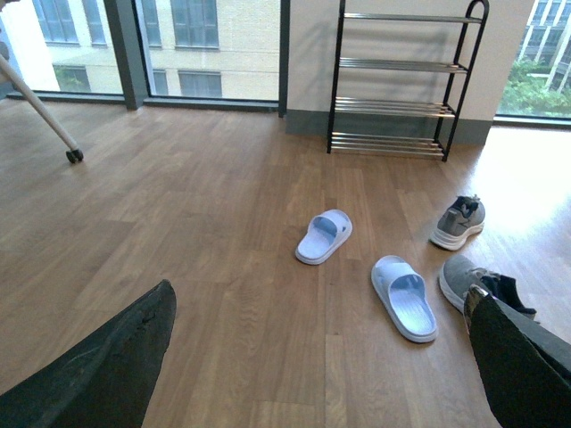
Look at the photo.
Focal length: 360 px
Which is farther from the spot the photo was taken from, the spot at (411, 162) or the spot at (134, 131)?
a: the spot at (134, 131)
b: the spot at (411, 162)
a
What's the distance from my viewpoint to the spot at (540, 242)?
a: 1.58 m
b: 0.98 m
b
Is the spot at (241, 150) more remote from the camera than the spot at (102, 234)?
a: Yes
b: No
a
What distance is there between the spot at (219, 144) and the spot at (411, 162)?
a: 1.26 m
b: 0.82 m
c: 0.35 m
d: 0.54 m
b
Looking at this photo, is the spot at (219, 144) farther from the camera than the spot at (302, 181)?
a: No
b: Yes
b
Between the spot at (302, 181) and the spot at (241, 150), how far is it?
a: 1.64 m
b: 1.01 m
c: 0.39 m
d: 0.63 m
c
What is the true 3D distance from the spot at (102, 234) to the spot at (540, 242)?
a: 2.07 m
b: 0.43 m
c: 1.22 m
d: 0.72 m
c
